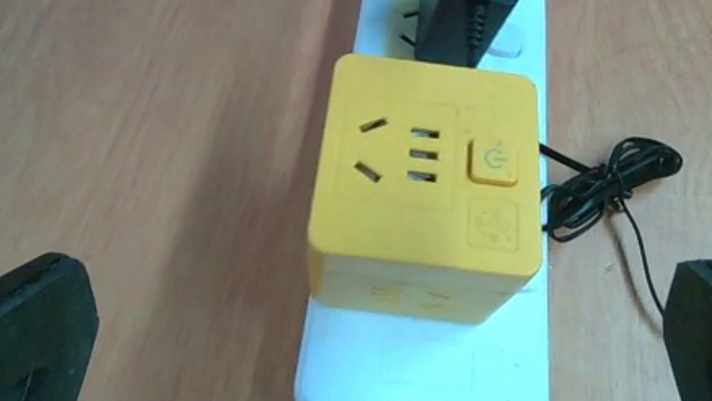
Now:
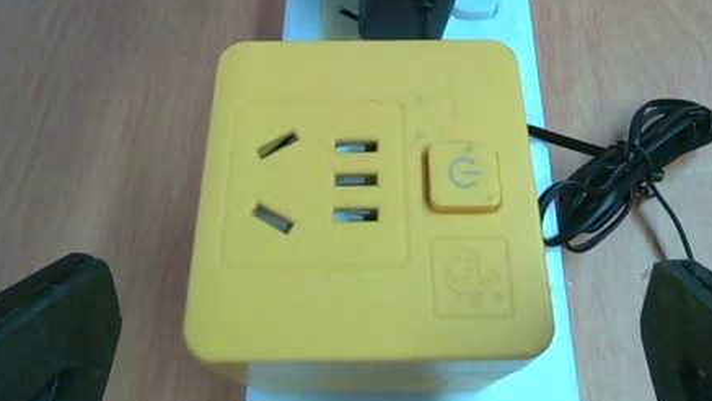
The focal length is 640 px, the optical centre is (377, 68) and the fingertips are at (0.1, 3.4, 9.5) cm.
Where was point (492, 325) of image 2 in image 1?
[503, 255]
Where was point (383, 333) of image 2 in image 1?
[434, 250]
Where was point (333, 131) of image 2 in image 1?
[410, 121]
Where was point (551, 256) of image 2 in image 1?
[541, 235]
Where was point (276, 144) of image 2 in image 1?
[371, 124]
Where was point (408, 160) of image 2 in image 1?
[458, 146]
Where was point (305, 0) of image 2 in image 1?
[373, 24]
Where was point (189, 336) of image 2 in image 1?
[312, 236]
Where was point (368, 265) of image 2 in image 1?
[427, 208]
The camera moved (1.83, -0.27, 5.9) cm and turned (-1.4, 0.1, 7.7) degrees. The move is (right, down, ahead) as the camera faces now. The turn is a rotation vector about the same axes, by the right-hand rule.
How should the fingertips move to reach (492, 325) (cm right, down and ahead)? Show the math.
Match in image 1: (503, 255)
Lens distortion: small
With the camera's turn undone = (503, 255) rotated by (1.4, -0.1, -7.7) degrees = (524, 220)
Parallax in y = 220 − 325 = -105 px
Pixels from centre = 220 − 68 = 152 px
Depth = (focal length × move down − pixels from centre × move ahead) / parallax = (640 × (-0.27) − 152 × 5.9) / (-105) = (-172.8 − 896.8) / (-105) = -1069.6 / (-105) = 10.2 cm
Right of the camera = (x − centre x) × depth / focal length = (492 − 377) × 10.2 / 640 = 1.8 cm
Down from the camera = (y − centre y) × depth / focal length = (325 − 68) × 10.2 / 640 = 4.1 cm
From the fingertips = (right, down, depth) − fingertips = (1.8, 4.1, 10.2) − (0.1, 3.4, 9.5) = (1.7, 0.7, 0.7) cm
Is that point where the fingertips would close? yes
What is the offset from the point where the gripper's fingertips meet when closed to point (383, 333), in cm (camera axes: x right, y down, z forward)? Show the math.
Match in image 1: (434, 250)
Lens distortion: small
With the camera's turn undone = (434, 250) rotated by (1.4, -0.1, -7.7) degrees = (455, 224)
Parallax in y = 224 − 333 = -109 px
Pixels from centre = 224 − 68 = 156 px
Depth = (focal length × move down − pixels from centre × move ahead) / parallax = (640 × (-0.27) − 156 × 5.9) / (-109) = (-172.8 − 920.4) / (-109) = -1093.2 / (-109) = 10.0 cm
Right of the camera = (x − centre x) × depth / focal length = (383 − 377) × 10.0 / 640 = 0.1 cm
Down from the camera = (y − centre y) × depth / focal length = (333 − 68) × 10.0 / 640 = 4.1 cm
From the fingertips = (right, down, depth) − fingertips = (0.1, 4.1, 10.0) − (0.1, 3.4, 9.5) = (0.0, 0.7, 0.5) cm
Is that point where the fingertips would close? yes
